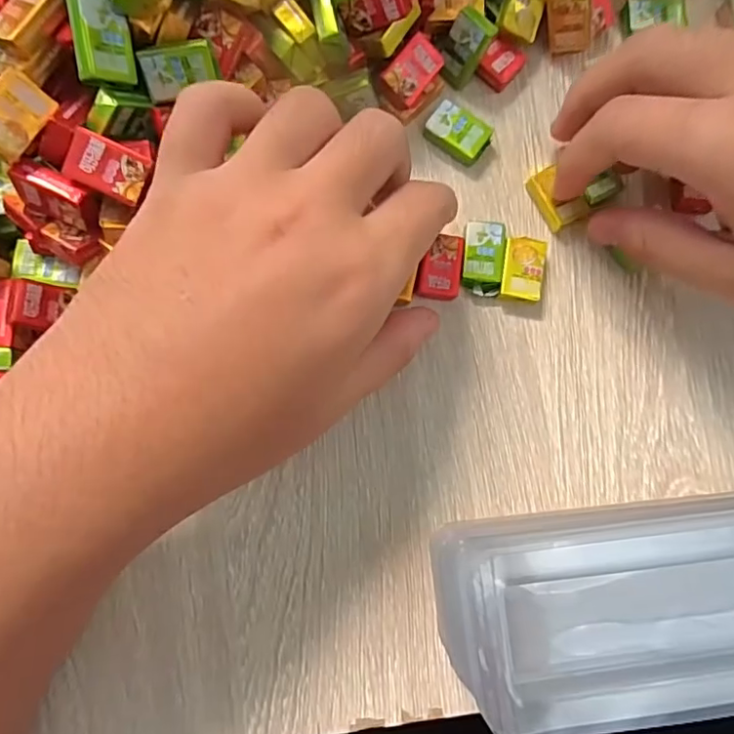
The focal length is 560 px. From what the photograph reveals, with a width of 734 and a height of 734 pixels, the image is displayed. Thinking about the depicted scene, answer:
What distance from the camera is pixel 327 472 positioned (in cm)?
22.4

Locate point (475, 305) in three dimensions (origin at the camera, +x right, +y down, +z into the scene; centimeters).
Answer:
(4.6, -2.6, 23.3)

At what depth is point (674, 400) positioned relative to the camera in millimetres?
230

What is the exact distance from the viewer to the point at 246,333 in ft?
0.48

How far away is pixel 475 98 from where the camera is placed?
245 millimetres

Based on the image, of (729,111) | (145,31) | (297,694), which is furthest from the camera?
(297,694)

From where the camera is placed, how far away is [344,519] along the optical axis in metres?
0.22

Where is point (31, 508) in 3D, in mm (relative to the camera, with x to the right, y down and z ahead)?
(-81, 34, 134)

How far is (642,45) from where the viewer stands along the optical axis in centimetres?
18.4

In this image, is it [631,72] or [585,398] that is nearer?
[631,72]

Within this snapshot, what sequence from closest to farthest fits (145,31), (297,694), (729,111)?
(729,111)
(145,31)
(297,694)

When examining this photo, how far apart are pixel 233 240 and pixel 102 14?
0.09 metres

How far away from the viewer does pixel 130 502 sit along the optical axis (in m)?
0.14

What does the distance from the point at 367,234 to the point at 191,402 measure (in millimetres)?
66

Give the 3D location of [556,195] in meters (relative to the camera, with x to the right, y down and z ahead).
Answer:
(0.078, -0.070, 0.227)

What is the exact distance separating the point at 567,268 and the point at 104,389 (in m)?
0.18

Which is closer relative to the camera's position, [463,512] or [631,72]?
[631,72]

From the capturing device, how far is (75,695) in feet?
0.70

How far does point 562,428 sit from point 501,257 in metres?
0.07

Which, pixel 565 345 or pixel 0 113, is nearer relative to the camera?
pixel 0 113

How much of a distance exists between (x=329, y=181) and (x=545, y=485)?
14.6cm

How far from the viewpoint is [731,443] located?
0.23 metres

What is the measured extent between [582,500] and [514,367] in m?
0.06
